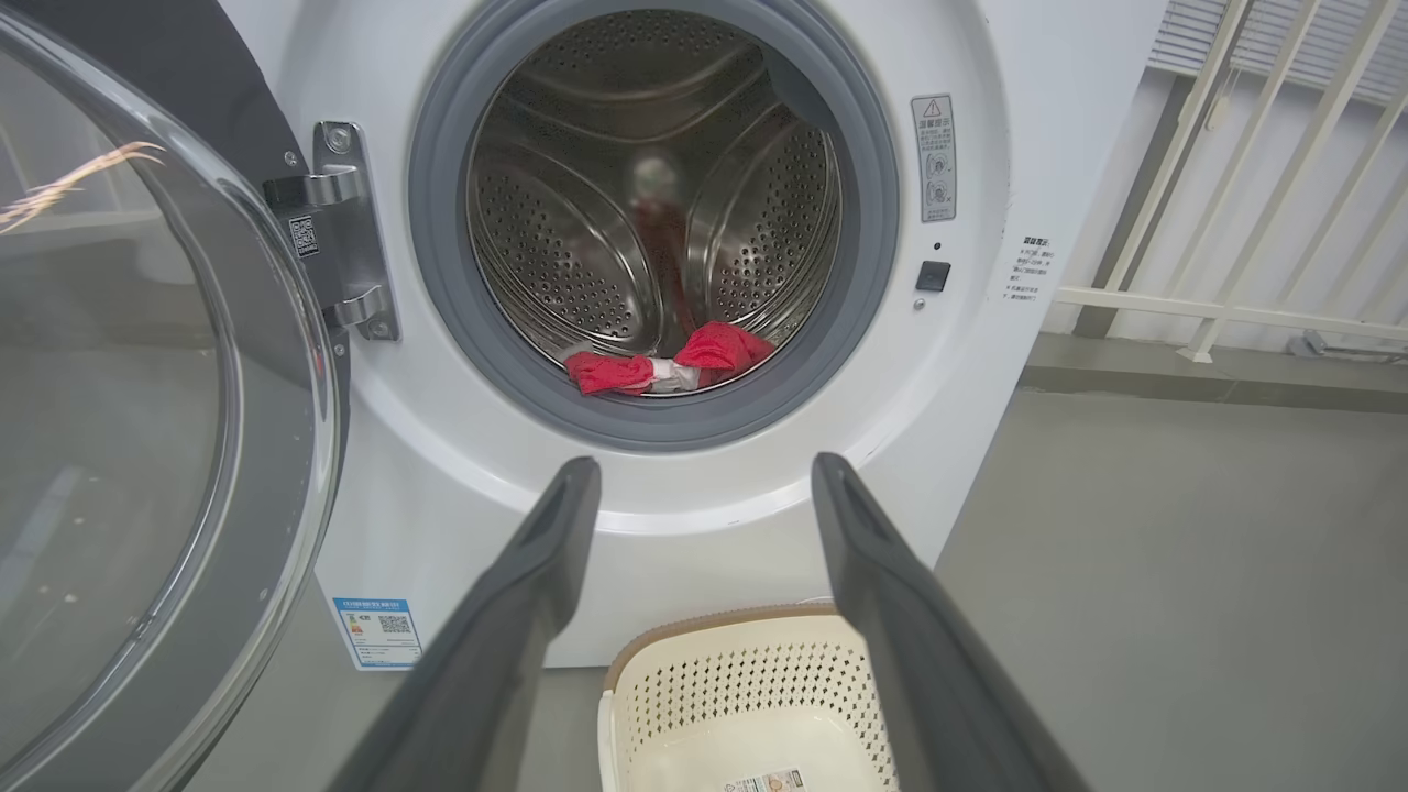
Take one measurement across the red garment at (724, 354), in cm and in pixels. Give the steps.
Real size ≈ 5.9 cm
Edge pixels: (700, 328), (742, 372)
Size in pixels = √((742 - 700)² + (372 - 328)²) = 61 px
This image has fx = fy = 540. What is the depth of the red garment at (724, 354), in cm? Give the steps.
Depth = focal length · real size / size in pixels = 540 · 5.9 / 61 = 52.2 cm
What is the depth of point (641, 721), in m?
0.534
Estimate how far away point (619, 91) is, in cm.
63.9
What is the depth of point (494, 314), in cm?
42.8
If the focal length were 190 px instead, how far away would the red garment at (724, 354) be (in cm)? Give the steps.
Depth = focal length · real size / size in pixels = 190 · 5.9 / 61 = 18.4 cm
